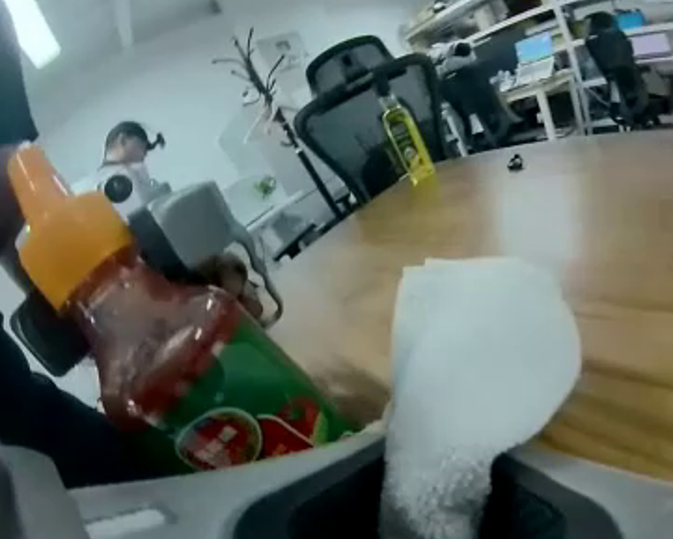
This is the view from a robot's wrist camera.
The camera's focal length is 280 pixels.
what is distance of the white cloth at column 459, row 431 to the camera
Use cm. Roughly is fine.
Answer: about 7 centimeters
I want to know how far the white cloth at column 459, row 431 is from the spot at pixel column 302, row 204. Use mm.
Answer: about 2154 millimeters
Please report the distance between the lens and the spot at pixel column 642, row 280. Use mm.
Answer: about 96 millimeters
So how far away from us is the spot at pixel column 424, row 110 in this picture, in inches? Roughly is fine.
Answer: about 35 inches
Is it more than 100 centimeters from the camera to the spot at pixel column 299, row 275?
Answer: no
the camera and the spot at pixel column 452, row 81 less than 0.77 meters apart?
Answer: no
